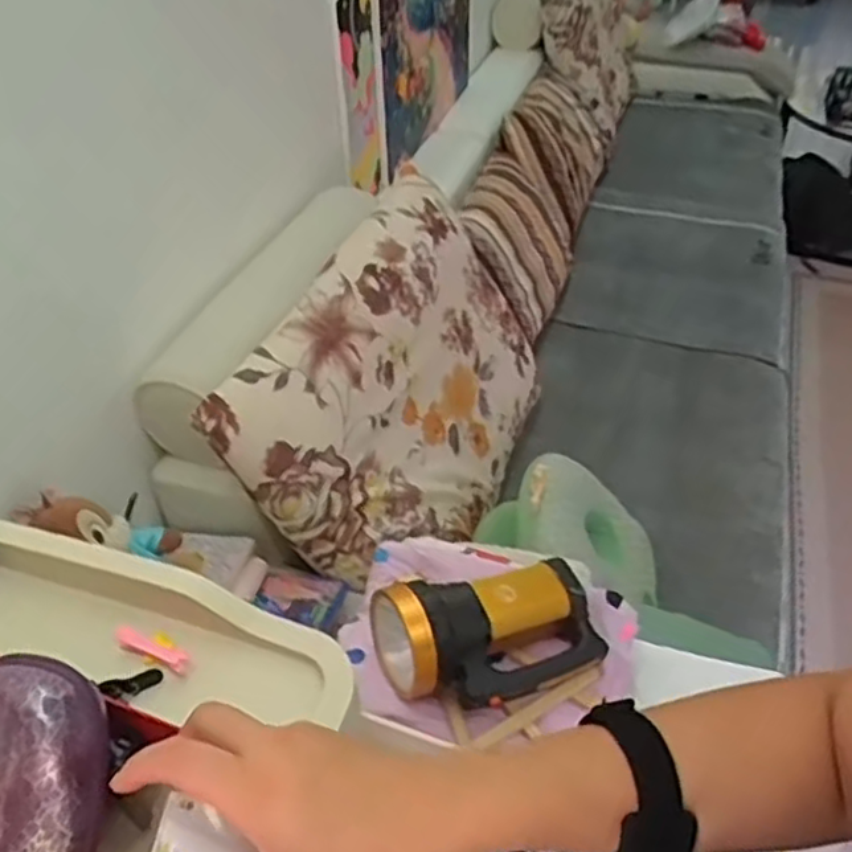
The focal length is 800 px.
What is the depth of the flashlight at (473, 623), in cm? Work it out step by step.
Edge pixels: (376, 656), (591, 625)
Actual size: about 19.7 cm
Size in pixels = sqrt((591 - 376)^2 + (656 - 625)^2) = 217 px
Depth = focal length * actual size / size in pixels = 800 * 19.7 / 217 = 72.6 cm
